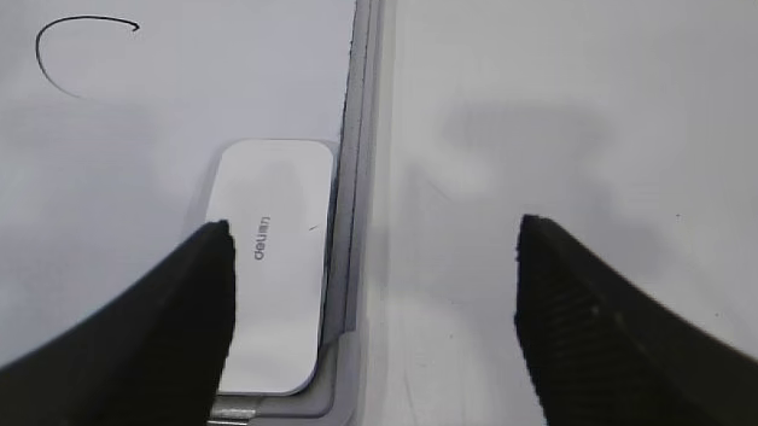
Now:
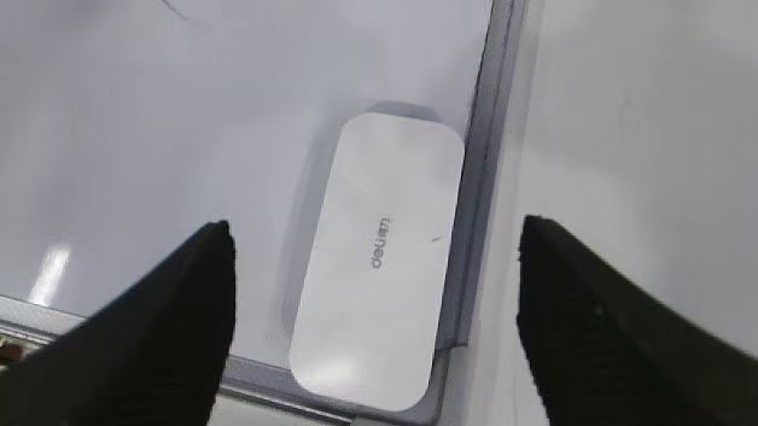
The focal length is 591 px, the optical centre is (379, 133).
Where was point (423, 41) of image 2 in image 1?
[294, 91]
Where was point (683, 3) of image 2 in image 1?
[503, 44]
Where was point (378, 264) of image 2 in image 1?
[260, 256]
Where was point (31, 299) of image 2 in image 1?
out of view
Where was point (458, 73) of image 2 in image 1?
[326, 111]
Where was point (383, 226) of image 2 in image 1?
[263, 223]
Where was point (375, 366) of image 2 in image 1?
[263, 350]
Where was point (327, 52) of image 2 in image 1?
[209, 108]
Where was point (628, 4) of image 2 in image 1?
[460, 49]
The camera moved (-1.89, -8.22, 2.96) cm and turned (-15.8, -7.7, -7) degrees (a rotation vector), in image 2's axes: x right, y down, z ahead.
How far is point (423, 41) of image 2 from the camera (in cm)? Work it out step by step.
Same point in image 1: (294, 91)
Lens distortion: small
With the camera's turn undone = (294, 91) rotated by (15.8, 7.7, 7) degrees = (388, -85)
Disparity in y = -85 - 41 = -126 px
Pixels from centre = -85 - 133 = -218 px
Depth = (focal length · move down - pixels from centre · move ahead) / disparity = (591 · (-8.22) - (-218) · 2.96) / (-126) = (-4858.02 - (-645.28)) / (-126) = -4212.74 / (-126) = 33.4 cm
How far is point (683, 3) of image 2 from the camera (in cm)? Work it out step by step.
Same point in image 1: (503, 44)
Lens distortion: small
With the camera's turn undone = (503, 44) rotated by (15.8, 7.7, 7) degrees = (626, -118)
Disparity in y = -118 - 3 = -121 px
Pixels from centre = -118 - 133 = -251 px
Depth = (focal length · move down - pixels from centre · move ahead) / disparity = (591 · (-8.22) - (-251) · 2.96) / (-121) = (-4858.02 - (-742.96)) / (-121) = -4115.06 / (-121) = 34.0 cm
